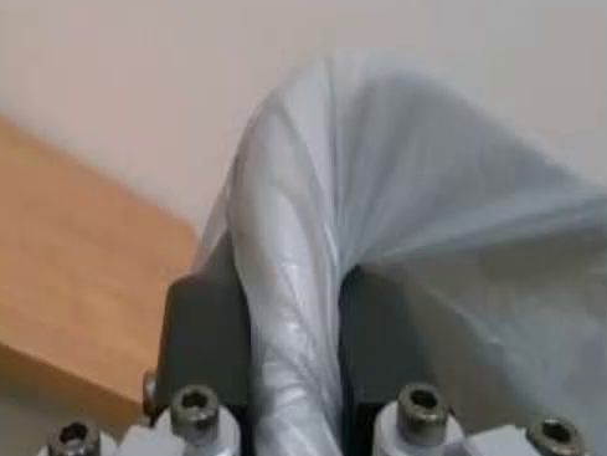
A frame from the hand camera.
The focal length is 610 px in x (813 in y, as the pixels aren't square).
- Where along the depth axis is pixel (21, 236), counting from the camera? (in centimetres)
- ~37.4 cm
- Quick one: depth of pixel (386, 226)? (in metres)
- ~0.137 m
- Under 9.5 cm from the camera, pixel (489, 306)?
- no
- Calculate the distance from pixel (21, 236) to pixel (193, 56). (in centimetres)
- ~28.7 cm
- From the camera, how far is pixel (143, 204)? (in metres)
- ~0.605 m
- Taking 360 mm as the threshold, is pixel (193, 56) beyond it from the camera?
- yes
